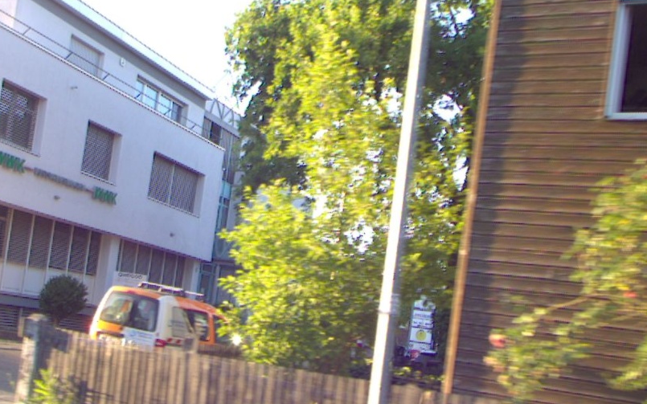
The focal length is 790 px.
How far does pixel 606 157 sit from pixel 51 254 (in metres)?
21.4

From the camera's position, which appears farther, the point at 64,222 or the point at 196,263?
the point at 196,263

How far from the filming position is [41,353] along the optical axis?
26.2 feet

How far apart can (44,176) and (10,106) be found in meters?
2.26

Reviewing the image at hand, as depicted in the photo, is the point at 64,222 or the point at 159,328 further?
the point at 64,222

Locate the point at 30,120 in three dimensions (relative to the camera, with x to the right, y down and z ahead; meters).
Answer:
(-9.33, -2.48, 24.75)

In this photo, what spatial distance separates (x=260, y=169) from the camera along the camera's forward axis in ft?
71.6

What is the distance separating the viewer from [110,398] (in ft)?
24.4

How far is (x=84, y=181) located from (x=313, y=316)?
1661 cm

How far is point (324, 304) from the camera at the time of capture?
1136 centimetres

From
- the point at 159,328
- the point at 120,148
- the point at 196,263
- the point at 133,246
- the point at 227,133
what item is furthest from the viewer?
the point at 227,133

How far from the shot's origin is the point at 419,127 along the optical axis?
637 centimetres

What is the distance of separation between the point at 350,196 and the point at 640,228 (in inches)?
182

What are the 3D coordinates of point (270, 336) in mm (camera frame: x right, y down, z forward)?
(-788, 1892, 11534)

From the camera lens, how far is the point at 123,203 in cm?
2849

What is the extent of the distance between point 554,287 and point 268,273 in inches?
169

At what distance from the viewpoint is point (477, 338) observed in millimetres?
8686

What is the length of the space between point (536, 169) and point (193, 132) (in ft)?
90.3

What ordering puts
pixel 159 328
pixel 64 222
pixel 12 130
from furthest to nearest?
pixel 64 222, pixel 12 130, pixel 159 328

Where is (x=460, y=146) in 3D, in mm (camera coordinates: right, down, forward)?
(1752, -670, 10823)

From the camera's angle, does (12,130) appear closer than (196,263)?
Yes

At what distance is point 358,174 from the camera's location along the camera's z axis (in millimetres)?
10446

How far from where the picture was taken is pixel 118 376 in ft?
24.6
